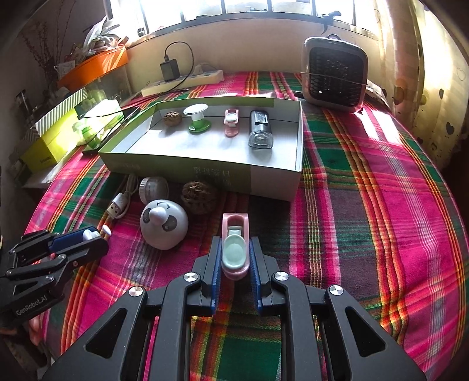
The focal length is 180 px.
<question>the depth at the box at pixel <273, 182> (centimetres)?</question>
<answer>13.6 centimetres</answer>
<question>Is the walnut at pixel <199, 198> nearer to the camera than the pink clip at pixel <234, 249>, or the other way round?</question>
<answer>the pink clip</answer>
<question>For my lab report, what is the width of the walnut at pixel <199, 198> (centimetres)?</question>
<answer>2.9 centimetres</answer>
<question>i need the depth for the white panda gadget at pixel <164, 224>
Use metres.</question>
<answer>0.129 metres</answer>
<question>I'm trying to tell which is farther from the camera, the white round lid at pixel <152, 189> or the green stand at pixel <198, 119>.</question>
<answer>the green stand</answer>
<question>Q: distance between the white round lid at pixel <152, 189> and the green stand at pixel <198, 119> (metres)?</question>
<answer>0.129 metres</answer>
